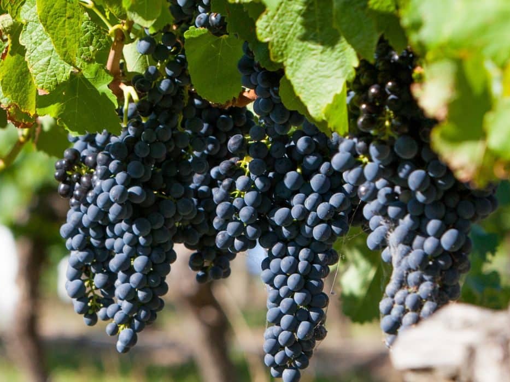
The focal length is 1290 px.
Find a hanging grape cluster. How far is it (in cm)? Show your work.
Location: (409, 195)
Edge pixels: (380, 44), (432, 312)
Span in the image = √((432 - 380)² + (312 - 44)²) = 273 px
Physical span ≈ 17.0 cm
Depth = focal length · physical span / span in the image = 1290 · 17.0 / 273 = 80.3 cm
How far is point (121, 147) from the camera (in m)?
0.928
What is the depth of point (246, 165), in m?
0.922
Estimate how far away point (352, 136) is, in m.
0.827
